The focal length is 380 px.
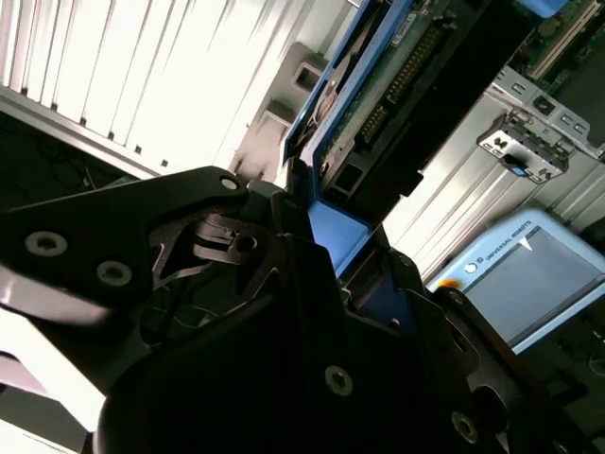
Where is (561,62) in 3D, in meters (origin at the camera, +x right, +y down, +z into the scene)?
(0.300, -0.187, 0.428)

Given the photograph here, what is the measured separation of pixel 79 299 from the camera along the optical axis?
6.2 cm

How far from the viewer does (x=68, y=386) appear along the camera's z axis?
65 millimetres

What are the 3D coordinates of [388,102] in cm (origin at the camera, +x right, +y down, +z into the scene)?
(2.8, -3.9, 12.0)

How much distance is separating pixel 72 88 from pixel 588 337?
6.989 feet

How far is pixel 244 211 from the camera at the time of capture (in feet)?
0.374

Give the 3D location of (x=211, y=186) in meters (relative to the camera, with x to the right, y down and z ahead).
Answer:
(-0.025, -0.011, 0.104)

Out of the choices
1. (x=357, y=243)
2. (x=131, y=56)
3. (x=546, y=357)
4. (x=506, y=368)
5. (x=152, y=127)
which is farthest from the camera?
(x=546, y=357)

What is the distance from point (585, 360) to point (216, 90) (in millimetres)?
2170

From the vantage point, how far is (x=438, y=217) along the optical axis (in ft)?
1.823

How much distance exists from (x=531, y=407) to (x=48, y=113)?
602 mm

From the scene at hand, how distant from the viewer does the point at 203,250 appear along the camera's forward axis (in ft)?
0.349

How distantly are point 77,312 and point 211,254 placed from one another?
0.150ft

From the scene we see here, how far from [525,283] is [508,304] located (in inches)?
1.79

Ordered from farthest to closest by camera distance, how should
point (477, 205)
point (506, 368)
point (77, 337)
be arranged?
point (477, 205) > point (506, 368) > point (77, 337)

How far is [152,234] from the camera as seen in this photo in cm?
8.4

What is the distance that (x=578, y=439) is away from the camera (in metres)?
0.088

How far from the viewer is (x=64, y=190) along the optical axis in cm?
146.2

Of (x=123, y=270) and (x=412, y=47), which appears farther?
(x=412, y=47)

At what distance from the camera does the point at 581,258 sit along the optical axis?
0.551 metres

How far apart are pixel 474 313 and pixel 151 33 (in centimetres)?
47.8

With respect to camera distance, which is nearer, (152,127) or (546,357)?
(152,127)

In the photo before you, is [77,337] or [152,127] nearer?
[77,337]
